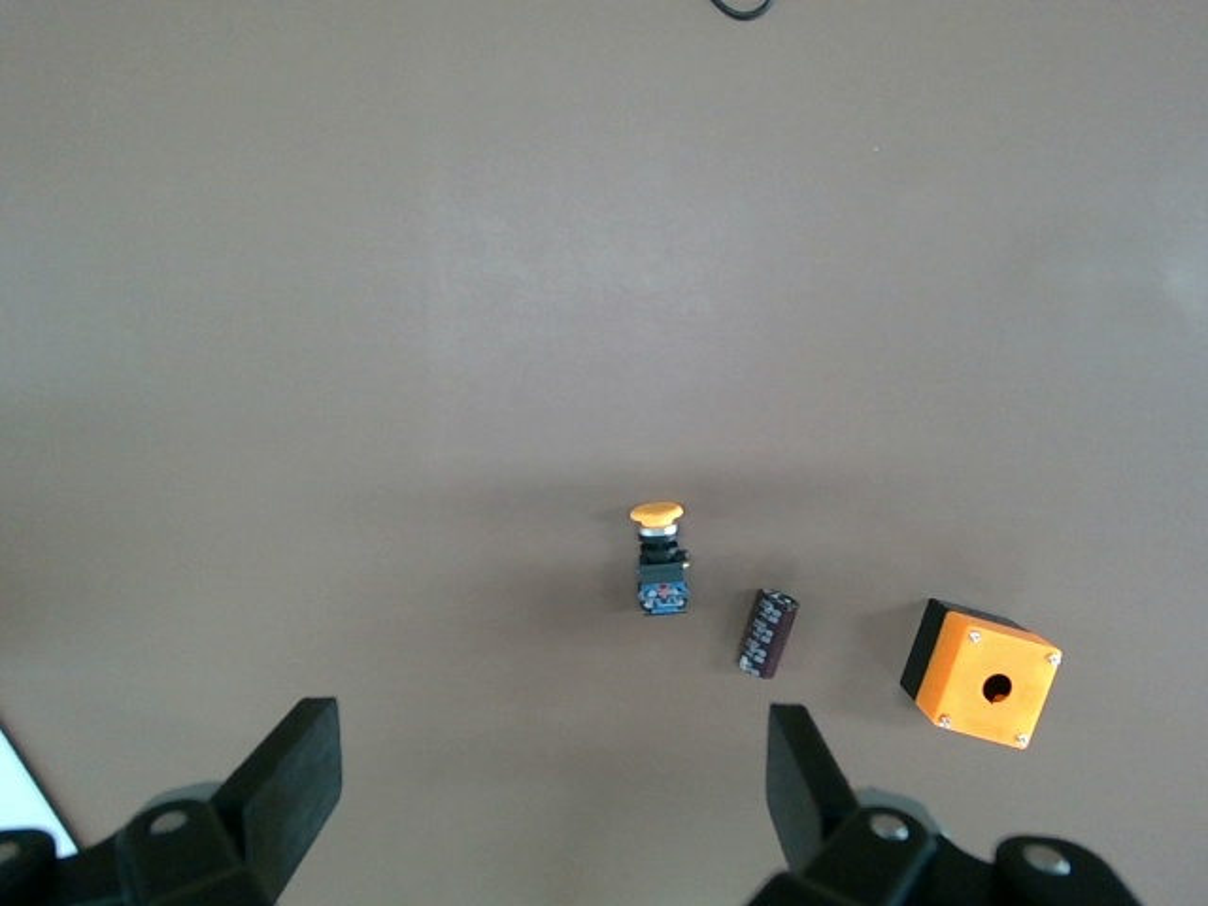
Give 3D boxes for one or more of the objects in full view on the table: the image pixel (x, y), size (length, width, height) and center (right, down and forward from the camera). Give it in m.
1. yellow push button switch: [969, 671]; [0.083, 0.080, 0.063]; [0.275, 0.156, 0.538] m

